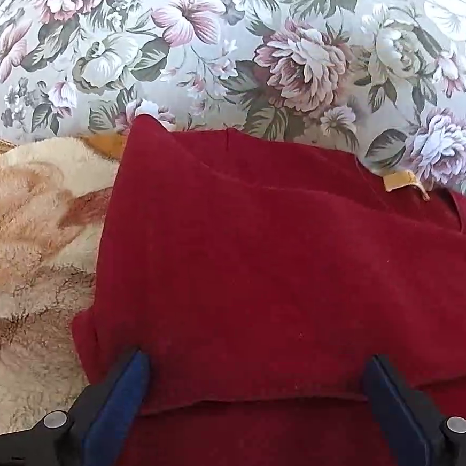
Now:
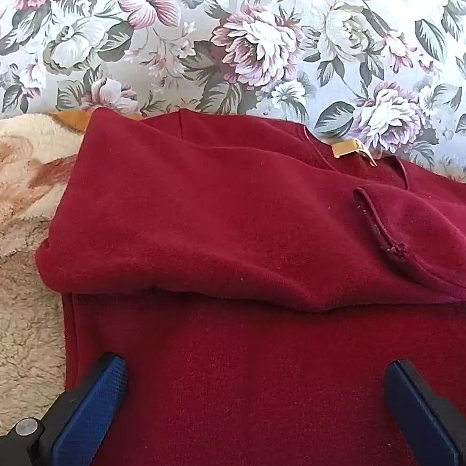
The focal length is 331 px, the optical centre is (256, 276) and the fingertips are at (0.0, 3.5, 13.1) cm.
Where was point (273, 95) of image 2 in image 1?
[322, 121]
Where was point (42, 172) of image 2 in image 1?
[73, 209]
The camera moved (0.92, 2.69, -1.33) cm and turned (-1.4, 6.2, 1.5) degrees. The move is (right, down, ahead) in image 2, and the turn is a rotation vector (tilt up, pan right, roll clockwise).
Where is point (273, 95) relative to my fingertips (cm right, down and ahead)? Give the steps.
Match in image 1: (322, 121)
Lens distortion: too large to triangulate
Depth by eye ≈ 27.6 cm
Right of the camera ≈ 1.5 cm
Down from the camera ≈ -16.9 cm
Offset = (right, down, depth) - fingertips = (1.5, -16.9, 27.6) - (0.0, 3.5, 13.1) = (1.5, -20.4, 14.5) cm
Between the fingers? no
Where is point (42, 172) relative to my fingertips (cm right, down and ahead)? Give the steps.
Match in image 1: (73, 209)
Lens distortion: too large to triangulate
Depth by eye ≈ 18.2 cm
Right of the camera ≈ -14.6 cm
Down from the camera ≈ -7.0 cm
Offset = (right, down, depth) - fingertips = (-14.6, -7.0, 18.2) - (0.0, 3.5, 13.1) = (-14.6, -10.5, 5.1) cm
Between the fingers? no
